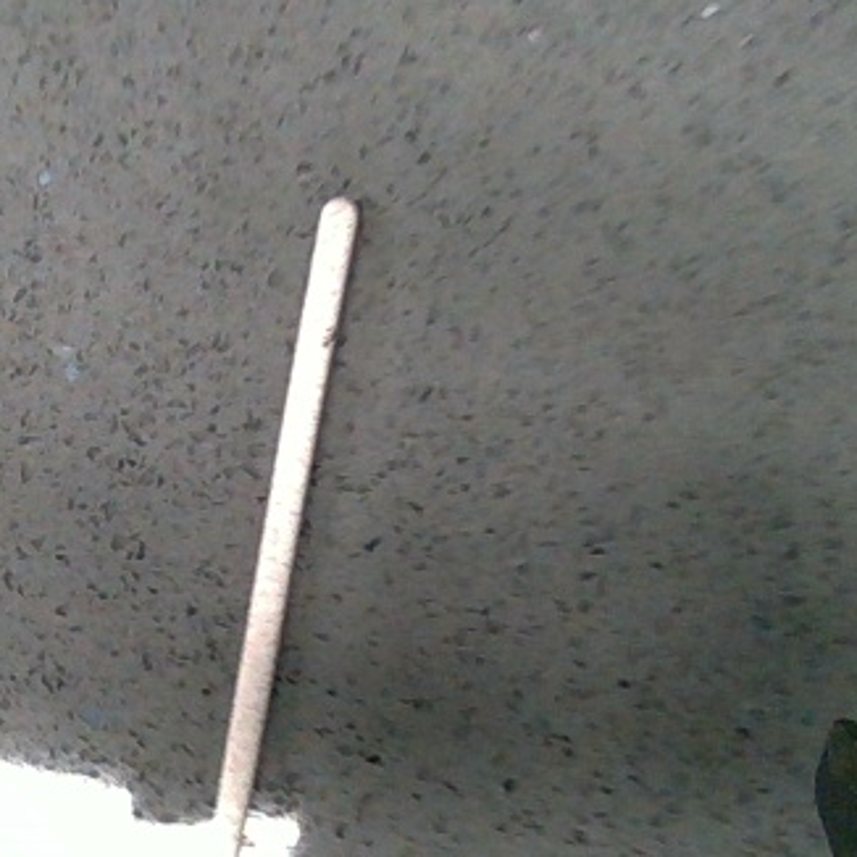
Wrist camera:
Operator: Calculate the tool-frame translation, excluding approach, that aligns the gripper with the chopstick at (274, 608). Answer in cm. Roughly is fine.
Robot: left: 1; down: 5
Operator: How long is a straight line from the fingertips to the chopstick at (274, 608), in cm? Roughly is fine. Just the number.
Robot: 10
